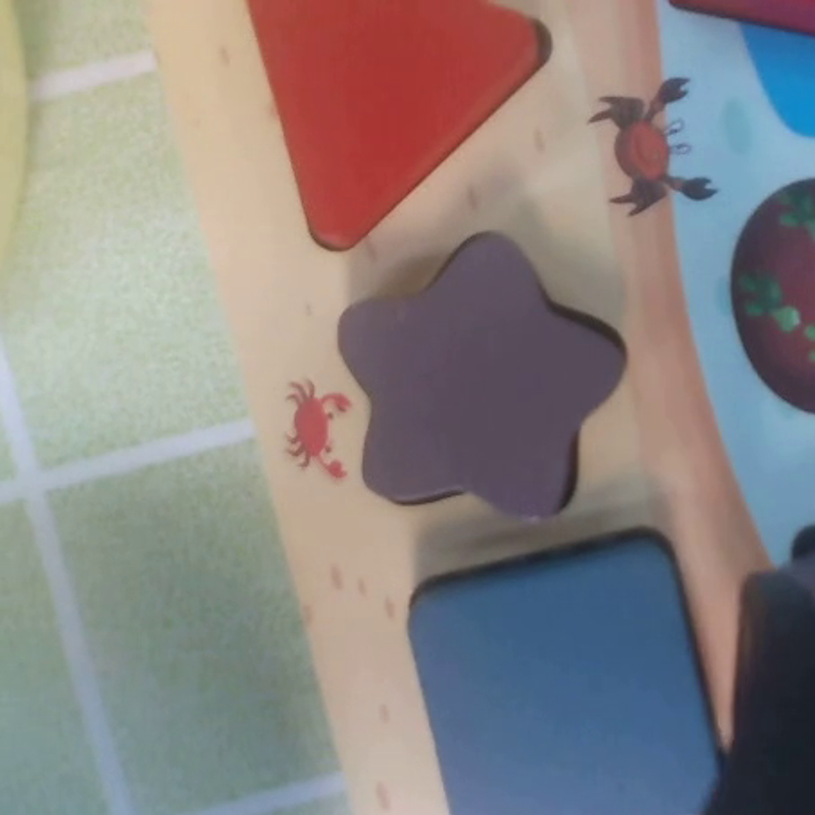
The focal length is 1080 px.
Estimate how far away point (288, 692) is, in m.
0.138
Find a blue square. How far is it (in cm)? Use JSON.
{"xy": [555, 692], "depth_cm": 13.3}
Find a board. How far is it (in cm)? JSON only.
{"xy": [236, 268], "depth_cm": 13.6}
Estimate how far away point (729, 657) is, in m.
0.138
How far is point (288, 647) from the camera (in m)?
0.138
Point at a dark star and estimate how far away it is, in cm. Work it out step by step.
Position in the image: (476, 377)
Edge pixels: (342, 355), (616, 387)
Size in pixels = sqrt((616 - 342)**2 + (387 - 355)**2) = 276 px
Physical size ~ 3.3 cm
Depth = focal length * physical size / size in pixels = 1080 * 3.3 / 276 = 12.9 cm
